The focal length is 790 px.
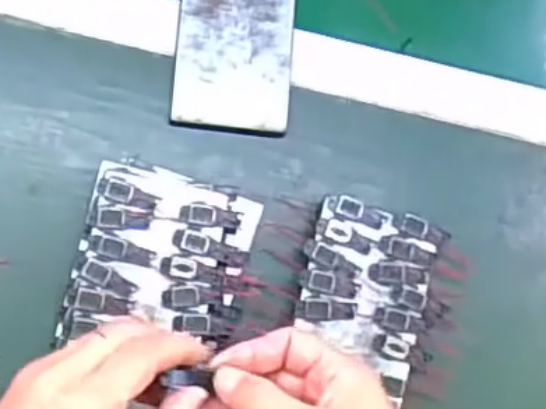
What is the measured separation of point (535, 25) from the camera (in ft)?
2.132

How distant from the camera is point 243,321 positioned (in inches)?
20.80

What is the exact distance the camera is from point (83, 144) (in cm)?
52.7

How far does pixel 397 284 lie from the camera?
53.0 centimetres

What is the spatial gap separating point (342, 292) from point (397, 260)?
0.138ft

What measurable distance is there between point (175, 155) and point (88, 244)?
9.1 cm

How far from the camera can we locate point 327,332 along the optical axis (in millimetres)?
525

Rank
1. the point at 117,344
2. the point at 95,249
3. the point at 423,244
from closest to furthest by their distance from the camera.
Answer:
the point at 117,344
the point at 95,249
the point at 423,244

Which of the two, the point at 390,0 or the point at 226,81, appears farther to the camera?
the point at 390,0

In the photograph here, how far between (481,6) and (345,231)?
24.5cm

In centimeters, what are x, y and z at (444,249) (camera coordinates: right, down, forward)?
(11.4, 3.0, 54.1)

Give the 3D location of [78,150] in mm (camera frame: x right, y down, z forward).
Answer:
(-131, -37, 526)

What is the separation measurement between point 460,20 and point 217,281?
12.23 inches

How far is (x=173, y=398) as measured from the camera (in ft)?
1.281

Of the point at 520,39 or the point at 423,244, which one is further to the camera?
the point at 520,39

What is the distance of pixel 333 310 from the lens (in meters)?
0.522

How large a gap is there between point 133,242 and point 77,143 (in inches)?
3.48

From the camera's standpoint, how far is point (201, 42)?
54.5 centimetres

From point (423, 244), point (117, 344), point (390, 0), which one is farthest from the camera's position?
point (390, 0)

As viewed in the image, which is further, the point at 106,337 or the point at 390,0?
the point at 390,0

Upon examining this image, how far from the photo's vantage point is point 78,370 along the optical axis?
0.354 m

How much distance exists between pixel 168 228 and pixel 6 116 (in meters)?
0.139

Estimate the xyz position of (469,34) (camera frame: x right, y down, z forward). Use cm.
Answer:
(15.9, -13.9, 65.6)
